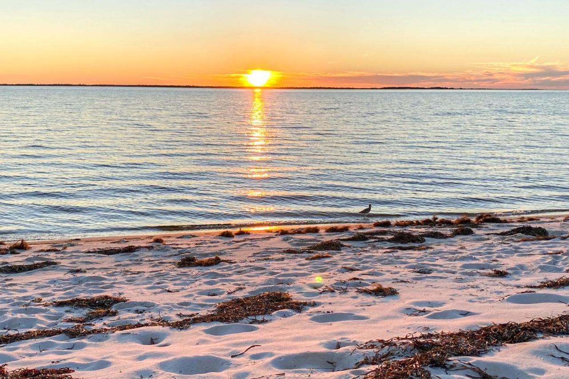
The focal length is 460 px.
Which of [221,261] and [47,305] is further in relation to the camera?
[221,261]

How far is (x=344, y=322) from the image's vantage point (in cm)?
615

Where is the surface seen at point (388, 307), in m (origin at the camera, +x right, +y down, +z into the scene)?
(1.54, 1.75, 6.77)

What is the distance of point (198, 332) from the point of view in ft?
20.1

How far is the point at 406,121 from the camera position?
69500 mm

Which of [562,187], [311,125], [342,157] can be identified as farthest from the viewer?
[311,125]

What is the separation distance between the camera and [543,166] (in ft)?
102

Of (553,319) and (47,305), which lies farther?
(47,305)

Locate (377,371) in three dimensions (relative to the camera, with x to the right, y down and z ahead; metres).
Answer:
(0.88, 1.73, 4.36)

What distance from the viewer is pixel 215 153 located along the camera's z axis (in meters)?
36.9

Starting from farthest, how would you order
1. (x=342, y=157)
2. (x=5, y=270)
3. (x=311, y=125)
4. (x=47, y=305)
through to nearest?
(x=311, y=125) > (x=342, y=157) > (x=5, y=270) > (x=47, y=305)

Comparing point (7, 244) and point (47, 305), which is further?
point (7, 244)

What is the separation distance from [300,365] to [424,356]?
1.27m

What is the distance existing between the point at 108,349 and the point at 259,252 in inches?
271

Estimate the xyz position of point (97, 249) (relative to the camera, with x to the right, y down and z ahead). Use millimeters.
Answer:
(-5389, 1739, 13156)

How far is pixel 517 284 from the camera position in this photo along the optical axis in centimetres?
771

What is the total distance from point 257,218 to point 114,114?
67.9 meters

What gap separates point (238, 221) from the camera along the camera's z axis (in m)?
19.0

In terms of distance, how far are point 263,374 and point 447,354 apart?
1861 millimetres

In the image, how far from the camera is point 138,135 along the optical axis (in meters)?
48.2

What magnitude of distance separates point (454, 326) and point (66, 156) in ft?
111

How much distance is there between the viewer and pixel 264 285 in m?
8.59

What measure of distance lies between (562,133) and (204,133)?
135ft
